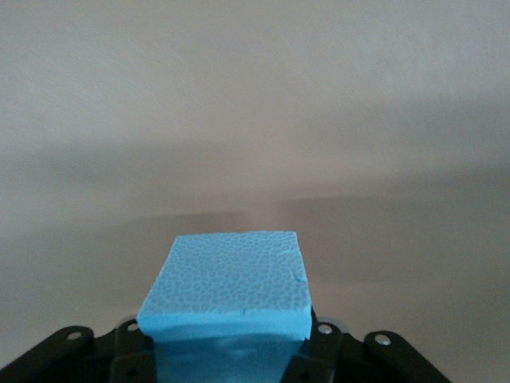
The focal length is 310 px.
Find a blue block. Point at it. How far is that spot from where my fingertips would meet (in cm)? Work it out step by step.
Where the fingertips would meet: pixel (238, 311), depth ≈ 16.4 cm
Blue block: pixel (224, 283), depth ≈ 11.4 cm
Ahead = object depth − fingertip depth = 11.4 − 16.4 = -5.0 cm
Right of the fingertips ≈ -0.2 cm
Down from the fingertips ≈ -3.0 cm
Distance = √(ahead² + right² + down²) = √((-5.0)² + (-0.2)² + (-3.0)²) = 5.8 cm
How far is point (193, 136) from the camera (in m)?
0.21
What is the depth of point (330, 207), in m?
0.23
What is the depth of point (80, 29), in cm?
19.6
